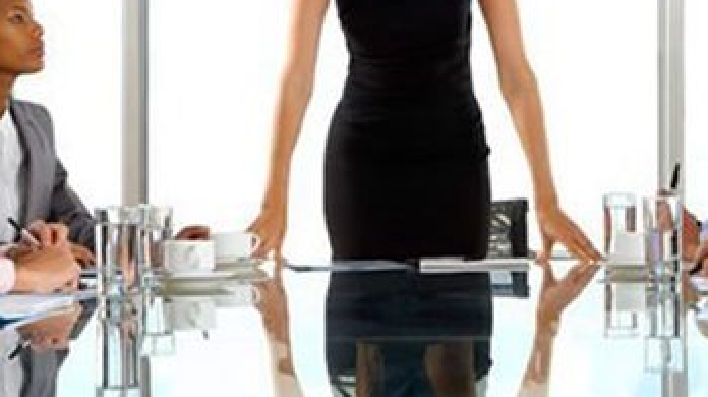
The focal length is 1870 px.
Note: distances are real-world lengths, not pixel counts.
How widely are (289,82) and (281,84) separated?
2cm

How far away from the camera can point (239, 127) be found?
6866 mm

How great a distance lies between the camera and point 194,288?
2.97 meters

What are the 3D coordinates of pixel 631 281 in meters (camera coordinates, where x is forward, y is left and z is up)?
(3.05, -0.45, -0.14)

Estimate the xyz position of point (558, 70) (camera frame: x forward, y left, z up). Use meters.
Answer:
(6.77, -0.74, 0.47)

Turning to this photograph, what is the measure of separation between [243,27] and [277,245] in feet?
10.3

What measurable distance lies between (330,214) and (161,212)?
1.20 metres

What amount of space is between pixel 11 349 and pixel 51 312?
50 cm

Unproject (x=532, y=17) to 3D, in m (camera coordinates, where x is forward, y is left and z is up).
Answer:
(6.76, -0.65, 0.66)

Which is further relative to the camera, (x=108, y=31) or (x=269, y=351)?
(x=108, y=31)

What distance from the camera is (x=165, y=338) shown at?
2.15 m

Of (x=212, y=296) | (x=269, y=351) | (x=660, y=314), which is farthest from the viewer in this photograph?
(x=212, y=296)

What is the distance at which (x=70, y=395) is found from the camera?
5.14 feet

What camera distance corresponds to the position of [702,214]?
6.61 metres

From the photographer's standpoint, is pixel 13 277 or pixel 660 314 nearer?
pixel 660 314

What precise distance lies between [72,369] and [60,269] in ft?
3.88

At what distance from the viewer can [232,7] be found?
6.80 metres

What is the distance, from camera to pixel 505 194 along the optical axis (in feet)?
22.8

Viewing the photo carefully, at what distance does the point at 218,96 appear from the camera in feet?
22.4

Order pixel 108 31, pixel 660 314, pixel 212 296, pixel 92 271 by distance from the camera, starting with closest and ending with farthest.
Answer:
pixel 660 314 < pixel 212 296 < pixel 92 271 < pixel 108 31

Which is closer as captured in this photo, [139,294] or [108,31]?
[139,294]

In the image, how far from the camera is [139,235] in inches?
103

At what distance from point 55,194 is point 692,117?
9.40ft
